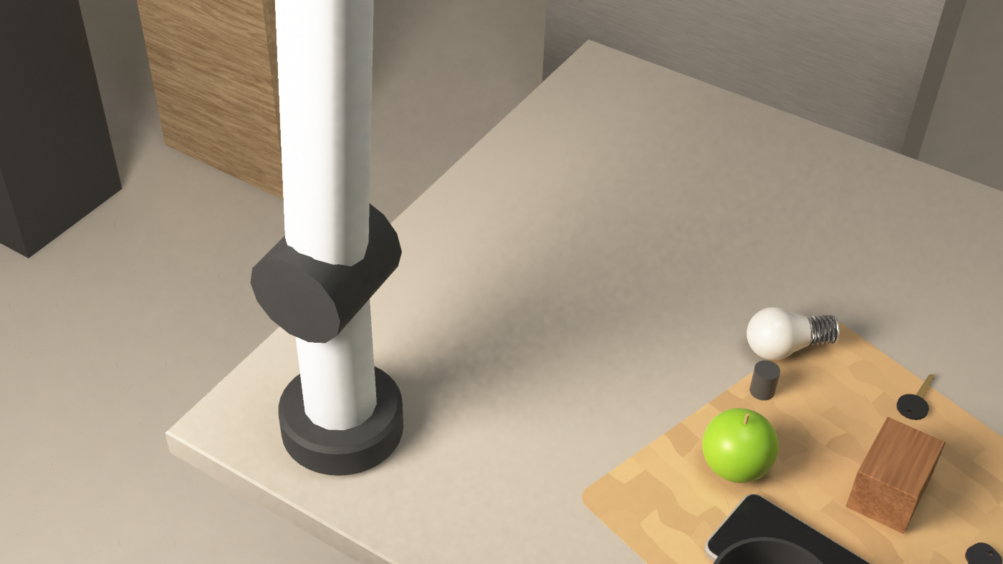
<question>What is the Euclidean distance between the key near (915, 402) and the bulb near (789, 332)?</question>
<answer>12.1 cm</answer>
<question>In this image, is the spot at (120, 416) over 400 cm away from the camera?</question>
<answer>no</answer>
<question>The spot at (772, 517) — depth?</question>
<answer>101.8 cm</answer>
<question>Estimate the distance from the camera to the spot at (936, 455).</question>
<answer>101.6 cm</answer>
